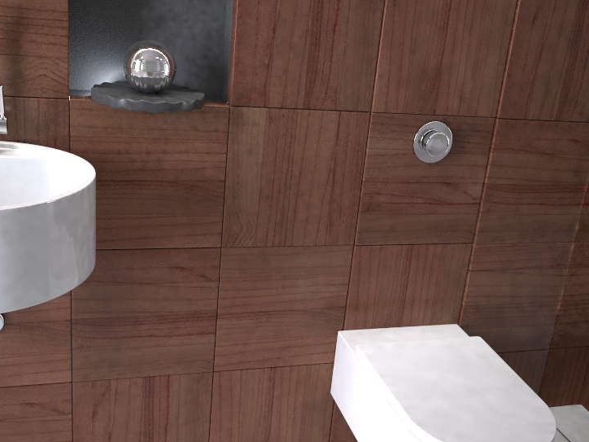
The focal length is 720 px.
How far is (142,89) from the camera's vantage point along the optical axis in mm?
1410

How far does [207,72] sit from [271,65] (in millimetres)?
167

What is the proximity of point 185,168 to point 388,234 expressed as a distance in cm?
51

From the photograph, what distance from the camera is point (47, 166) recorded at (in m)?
1.37

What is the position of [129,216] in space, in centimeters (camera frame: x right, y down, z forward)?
(-35, -1, 153)

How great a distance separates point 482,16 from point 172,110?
2.37 ft

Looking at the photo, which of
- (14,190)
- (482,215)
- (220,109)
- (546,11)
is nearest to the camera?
(14,190)

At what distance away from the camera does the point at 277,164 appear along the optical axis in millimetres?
1577

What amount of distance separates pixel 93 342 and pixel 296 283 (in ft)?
1.54

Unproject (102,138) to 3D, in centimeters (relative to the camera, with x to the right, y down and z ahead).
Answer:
(-38, -16, 146)

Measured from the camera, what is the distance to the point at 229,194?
5.16 feet

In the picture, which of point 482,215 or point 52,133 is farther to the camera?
point 482,215

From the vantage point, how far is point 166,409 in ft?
5.63

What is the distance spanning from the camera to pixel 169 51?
55.5 inches

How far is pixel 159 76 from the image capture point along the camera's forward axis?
1388 millimetres

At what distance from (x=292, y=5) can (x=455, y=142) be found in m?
0.50

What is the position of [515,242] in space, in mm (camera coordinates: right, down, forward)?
(560, 54, 1811)

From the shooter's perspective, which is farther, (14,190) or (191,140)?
(191,140)

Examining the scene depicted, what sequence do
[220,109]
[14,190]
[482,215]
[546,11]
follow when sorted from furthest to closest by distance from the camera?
[482,215] > [546,11] > [220,109] > [14,190]

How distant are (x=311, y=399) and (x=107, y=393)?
19.5 inches

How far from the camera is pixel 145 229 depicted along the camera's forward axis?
1.55 m

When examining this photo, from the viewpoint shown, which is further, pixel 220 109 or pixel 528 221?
pixel 528 221

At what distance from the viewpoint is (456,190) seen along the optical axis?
5.64ft
